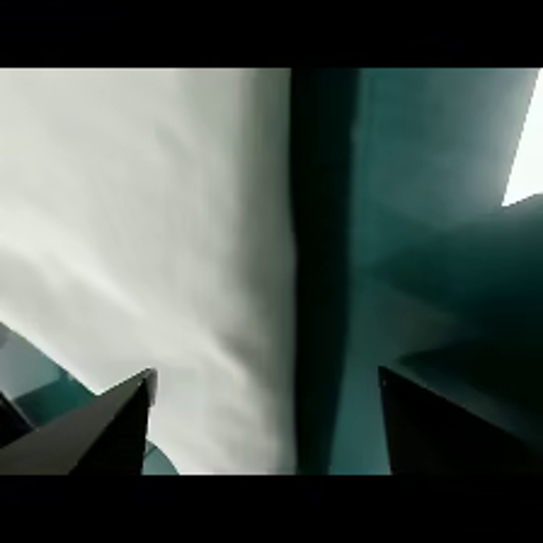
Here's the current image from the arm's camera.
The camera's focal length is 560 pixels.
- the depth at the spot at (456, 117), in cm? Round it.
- approximately 13 cm
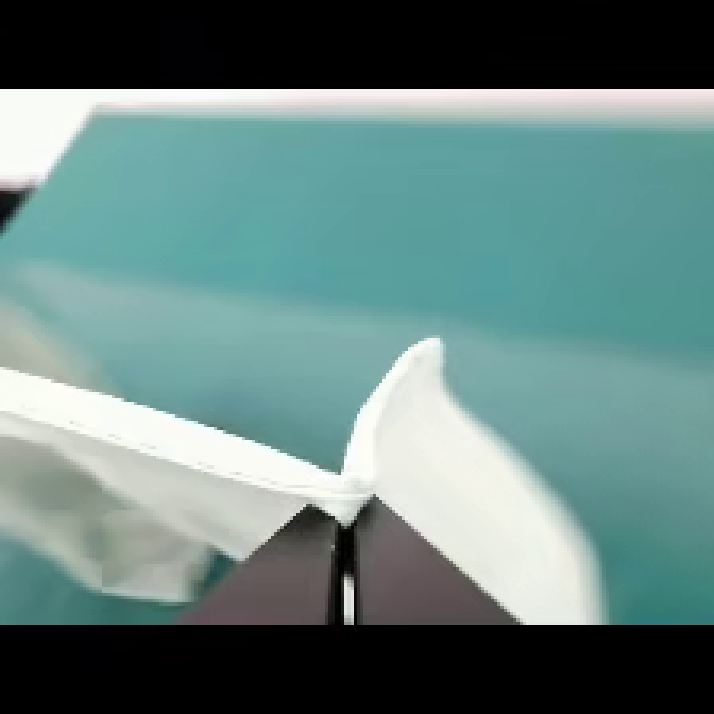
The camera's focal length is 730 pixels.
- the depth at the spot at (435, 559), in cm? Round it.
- approximately 13 cm
